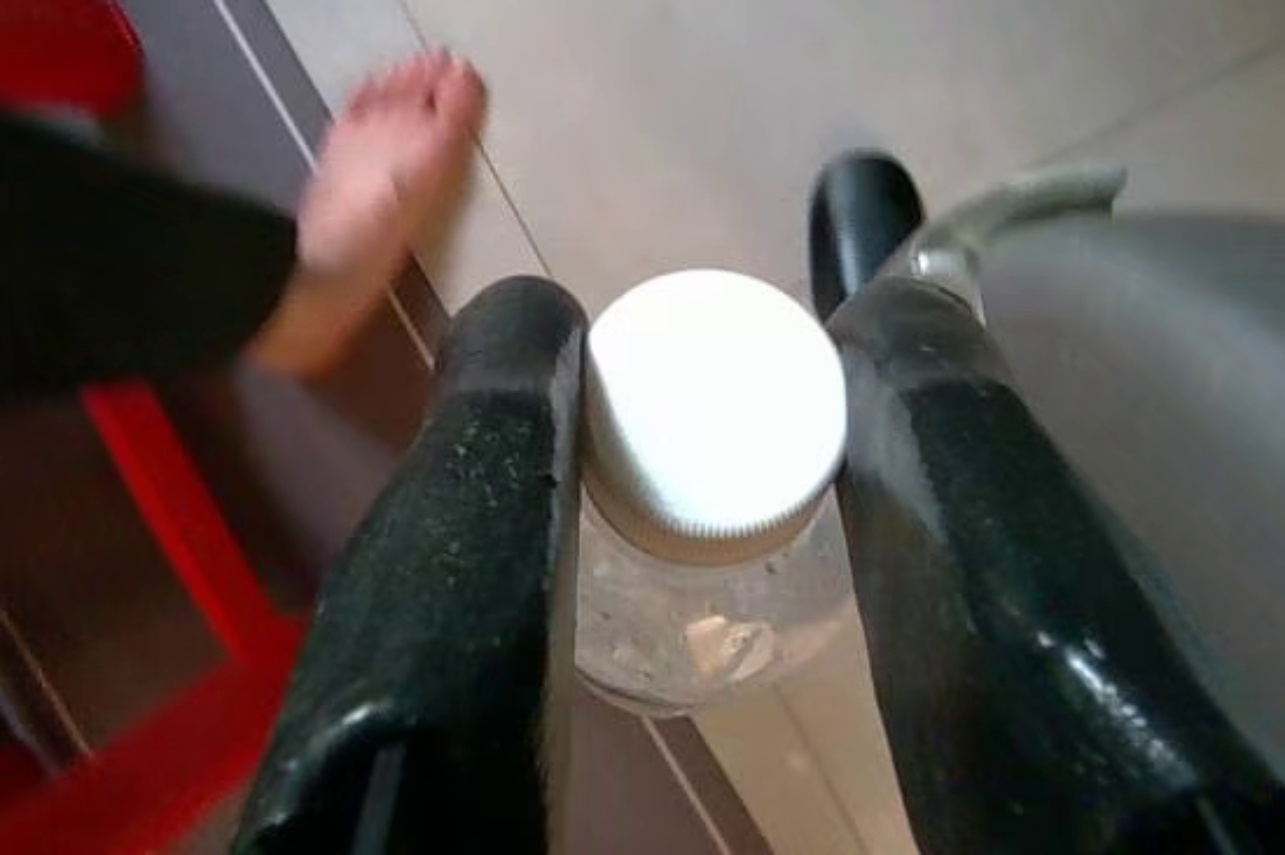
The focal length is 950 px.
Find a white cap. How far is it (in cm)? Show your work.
Position in the image: (716, 377)
Endpoints: (716, 272), (716, 561)
Size in the image = 561 - 272 = 289 px
True size ≈ 2.9 cm
Depth = focal length · true size / size in the image = 950 · 2.9 / 289 = 9.5 cm
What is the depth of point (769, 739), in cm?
64.9
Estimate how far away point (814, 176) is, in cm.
62.0
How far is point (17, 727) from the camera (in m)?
0.680
